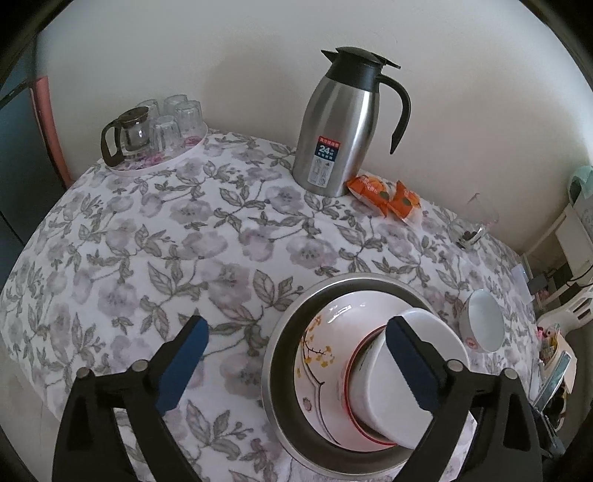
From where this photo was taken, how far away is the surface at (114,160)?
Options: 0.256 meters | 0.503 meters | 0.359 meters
0.359 meters
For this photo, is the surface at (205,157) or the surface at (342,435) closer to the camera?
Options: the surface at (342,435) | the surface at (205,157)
the surface at (342,435)
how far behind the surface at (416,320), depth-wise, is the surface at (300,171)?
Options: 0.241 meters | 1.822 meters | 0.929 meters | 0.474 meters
0.241 meters
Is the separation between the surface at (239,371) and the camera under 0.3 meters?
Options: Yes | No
Yes
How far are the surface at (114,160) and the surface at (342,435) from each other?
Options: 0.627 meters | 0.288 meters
0.627 meters
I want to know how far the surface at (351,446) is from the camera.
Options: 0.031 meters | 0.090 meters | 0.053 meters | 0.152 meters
0.152 meters
